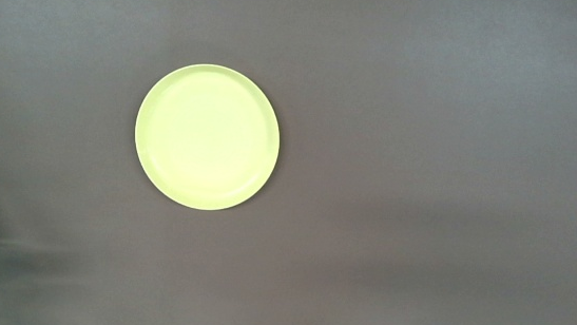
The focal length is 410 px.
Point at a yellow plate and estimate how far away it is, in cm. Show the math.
Position in the image: (207, 126)
Endpoints: (207, 64), (207, 209)
Size in pixels = 209 - 64 = 145 px
Physical size: about 18.5 cm
Distance = focal length * physical size / size in pixels = 410 * 18.5 / 145 = 52.3 cm
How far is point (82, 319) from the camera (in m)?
0.624
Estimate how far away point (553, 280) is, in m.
0.599
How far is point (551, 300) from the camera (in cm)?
60.9
